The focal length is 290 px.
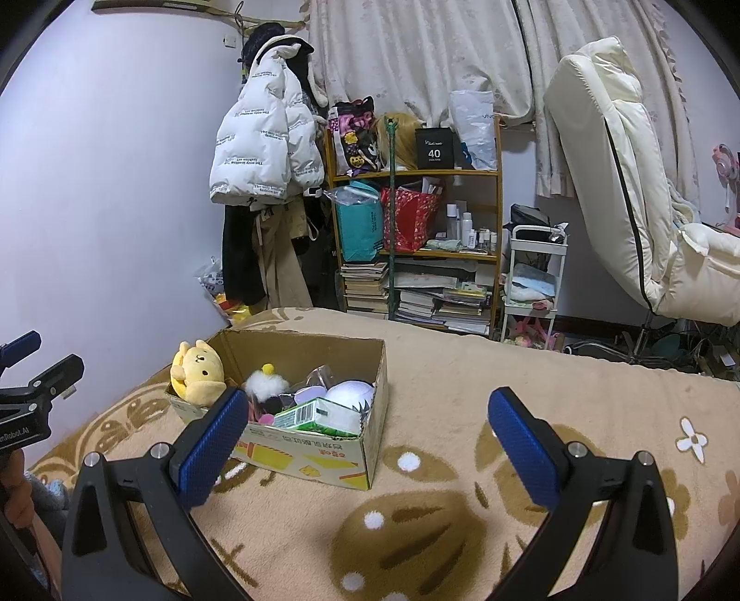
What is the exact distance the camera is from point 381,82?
3.275ft

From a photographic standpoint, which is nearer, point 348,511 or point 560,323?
point 348,511

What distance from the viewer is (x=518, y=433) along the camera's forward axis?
7.8cm

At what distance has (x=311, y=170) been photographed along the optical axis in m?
1.01

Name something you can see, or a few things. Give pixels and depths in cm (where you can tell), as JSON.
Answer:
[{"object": "green packet", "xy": [317, 414], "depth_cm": 21.8}, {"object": "yellow plush dog", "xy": [197, 370], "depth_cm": 25.9}, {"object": "small white cart", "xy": [532, 287], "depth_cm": 87.4}, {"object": "white fluffy toy", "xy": [267, 384], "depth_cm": 35.9}, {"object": "cream recliner", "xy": [648, 208]}]

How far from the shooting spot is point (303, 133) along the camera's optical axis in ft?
3.02

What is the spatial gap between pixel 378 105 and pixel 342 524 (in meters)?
1.40

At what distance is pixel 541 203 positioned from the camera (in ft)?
3.37

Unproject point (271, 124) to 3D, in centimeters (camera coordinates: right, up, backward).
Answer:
(-34.5, 64.5, -81.8)

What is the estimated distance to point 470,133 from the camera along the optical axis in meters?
0.85

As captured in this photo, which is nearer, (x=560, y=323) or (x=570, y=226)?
(x=570, y=226)

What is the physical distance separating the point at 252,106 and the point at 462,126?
2.541ft

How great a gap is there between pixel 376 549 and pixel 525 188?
132.5cm

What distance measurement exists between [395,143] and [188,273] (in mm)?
1077

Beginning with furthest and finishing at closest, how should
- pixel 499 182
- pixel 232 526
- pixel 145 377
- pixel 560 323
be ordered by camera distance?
pixel 560 323
pixel 145 377
pixel 499 182
pixel 232 526

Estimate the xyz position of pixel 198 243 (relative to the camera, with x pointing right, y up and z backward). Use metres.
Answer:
(-0.812, 0.302, -1.167)

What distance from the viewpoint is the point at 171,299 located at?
3.572 ft

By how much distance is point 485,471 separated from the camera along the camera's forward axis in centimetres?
26.9
